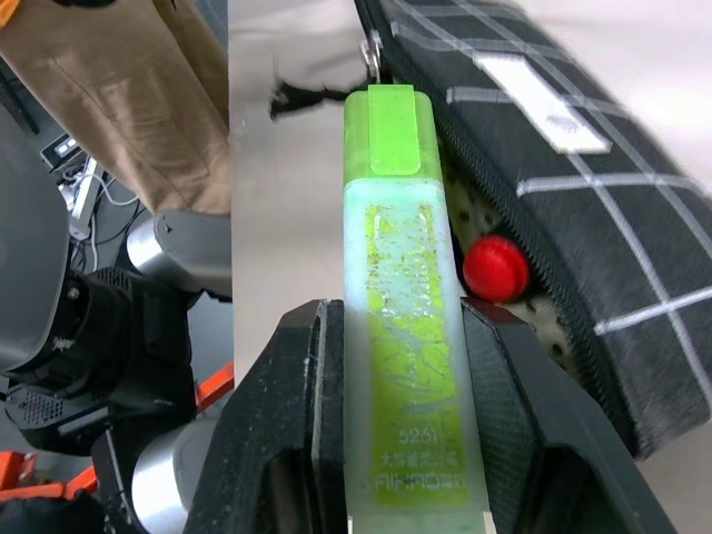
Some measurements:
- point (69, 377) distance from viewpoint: 0.30 metres.
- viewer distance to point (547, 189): 0.12 metres.
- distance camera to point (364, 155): 0.11 metres.
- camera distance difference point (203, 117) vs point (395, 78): 0.59 metres.
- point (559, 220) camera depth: 0.12 metres.
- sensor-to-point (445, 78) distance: 0.14 metres.
